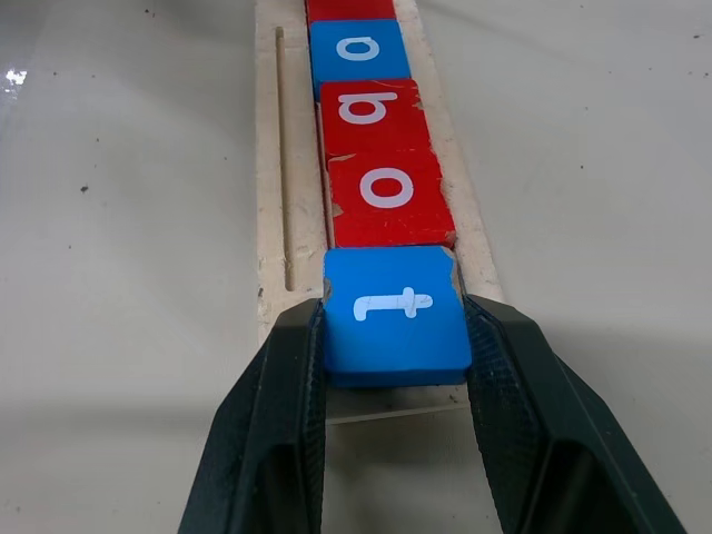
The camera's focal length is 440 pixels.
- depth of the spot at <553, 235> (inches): 4.9
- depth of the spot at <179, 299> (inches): 4.5
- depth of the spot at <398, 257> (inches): 3.8
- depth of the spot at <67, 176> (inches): 5.3
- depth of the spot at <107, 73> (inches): 6.2
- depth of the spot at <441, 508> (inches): 3.6
